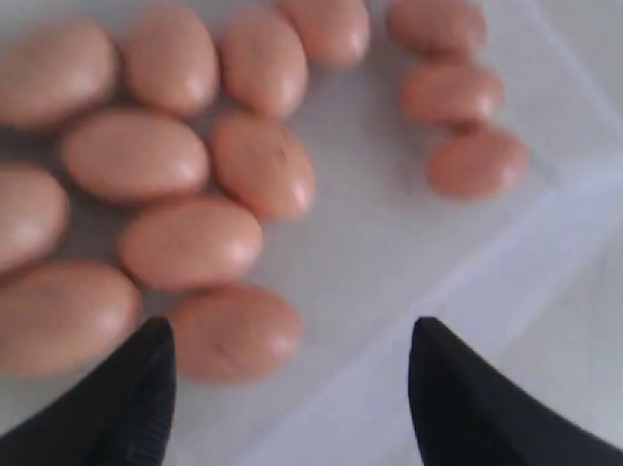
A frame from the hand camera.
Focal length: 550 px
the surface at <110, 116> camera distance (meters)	0.21
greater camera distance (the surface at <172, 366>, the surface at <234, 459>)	surface at <234, 459>
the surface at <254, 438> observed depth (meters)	0.25
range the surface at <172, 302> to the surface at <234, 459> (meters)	0.08
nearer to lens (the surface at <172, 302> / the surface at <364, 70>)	surface at <172, 302>
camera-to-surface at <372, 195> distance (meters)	0.29
